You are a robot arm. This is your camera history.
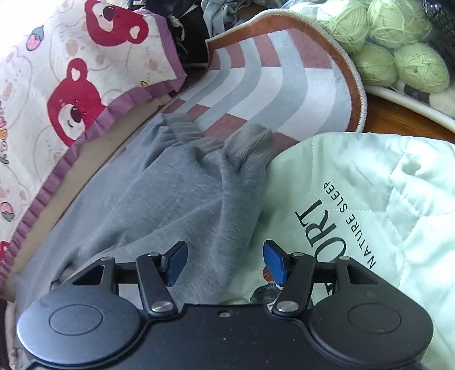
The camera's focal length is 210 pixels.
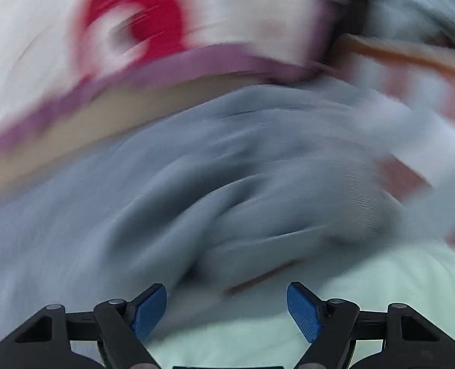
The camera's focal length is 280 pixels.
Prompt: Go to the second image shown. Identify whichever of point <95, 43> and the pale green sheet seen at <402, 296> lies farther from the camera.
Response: Point <95, 43>

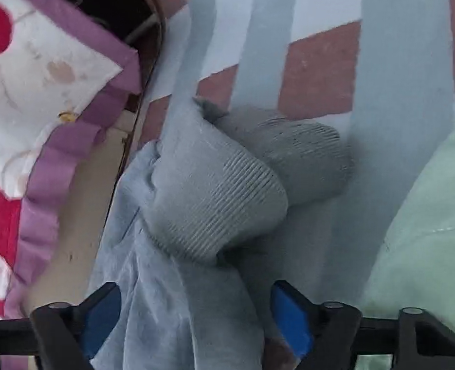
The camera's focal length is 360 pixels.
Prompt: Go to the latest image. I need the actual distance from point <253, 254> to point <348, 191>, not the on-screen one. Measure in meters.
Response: 0.079 m

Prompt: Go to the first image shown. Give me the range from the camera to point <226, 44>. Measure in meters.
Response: 0.399 m

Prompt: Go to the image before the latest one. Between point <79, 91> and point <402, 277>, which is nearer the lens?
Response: Point <402, 277>

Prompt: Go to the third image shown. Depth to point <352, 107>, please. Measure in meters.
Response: 0.199 m

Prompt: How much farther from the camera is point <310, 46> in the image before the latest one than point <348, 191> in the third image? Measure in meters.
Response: 0.263 m

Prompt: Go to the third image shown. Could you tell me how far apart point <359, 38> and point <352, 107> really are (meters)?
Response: 0.048 m

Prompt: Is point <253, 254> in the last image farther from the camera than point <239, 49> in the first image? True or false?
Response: False

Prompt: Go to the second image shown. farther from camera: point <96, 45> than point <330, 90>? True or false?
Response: False

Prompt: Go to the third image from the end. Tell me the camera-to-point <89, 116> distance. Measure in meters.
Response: 0.434 m

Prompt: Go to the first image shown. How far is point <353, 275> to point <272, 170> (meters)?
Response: 0.119 m

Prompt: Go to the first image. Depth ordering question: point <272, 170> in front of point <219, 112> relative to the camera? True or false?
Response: True

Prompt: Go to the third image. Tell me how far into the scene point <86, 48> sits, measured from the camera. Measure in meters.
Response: 0.398 m

